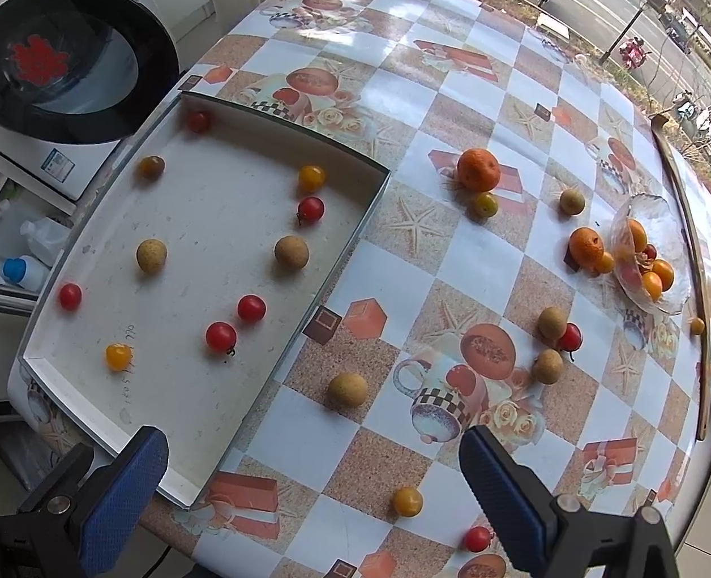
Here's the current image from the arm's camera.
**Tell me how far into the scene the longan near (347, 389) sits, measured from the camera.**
The camera is 23.0 cm from the longan near (347, 389).

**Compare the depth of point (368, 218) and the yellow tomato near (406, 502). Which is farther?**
Point (368, 218) is further away.

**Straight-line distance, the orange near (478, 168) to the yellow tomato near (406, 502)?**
I'd say 26.7 cm.

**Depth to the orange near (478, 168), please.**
The camera is 26.6 cm from the orange near (478, 168).

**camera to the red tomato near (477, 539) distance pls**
Close to 21.5 cm.

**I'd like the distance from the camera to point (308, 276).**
Roughly 26.3 cm from the viewpoint.

